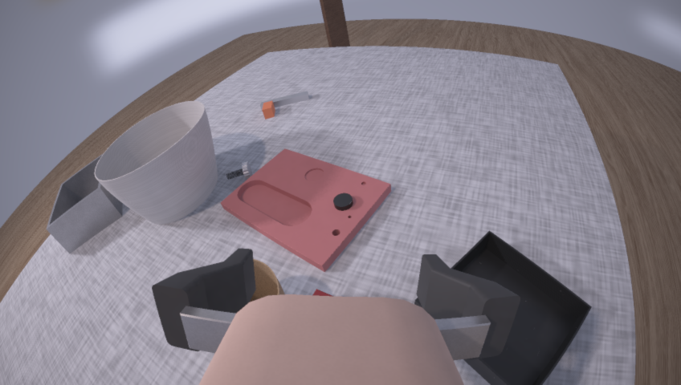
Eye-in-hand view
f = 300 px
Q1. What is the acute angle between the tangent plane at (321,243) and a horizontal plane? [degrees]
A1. 0

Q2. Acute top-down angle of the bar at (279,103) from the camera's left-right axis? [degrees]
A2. 6

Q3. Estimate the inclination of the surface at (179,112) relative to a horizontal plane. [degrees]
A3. 82

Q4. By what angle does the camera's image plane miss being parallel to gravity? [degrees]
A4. 42

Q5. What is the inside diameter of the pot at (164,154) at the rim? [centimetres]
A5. 22.4

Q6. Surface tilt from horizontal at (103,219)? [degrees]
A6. 90

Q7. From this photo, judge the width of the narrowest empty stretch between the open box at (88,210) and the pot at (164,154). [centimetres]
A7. 4.1

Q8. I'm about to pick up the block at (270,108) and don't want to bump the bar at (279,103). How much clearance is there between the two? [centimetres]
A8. 1.2

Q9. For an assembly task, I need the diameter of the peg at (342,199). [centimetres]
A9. 2.5

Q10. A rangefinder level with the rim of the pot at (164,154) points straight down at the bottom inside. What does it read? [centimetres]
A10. 12.6

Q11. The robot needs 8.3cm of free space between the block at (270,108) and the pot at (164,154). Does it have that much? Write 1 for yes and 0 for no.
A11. 1

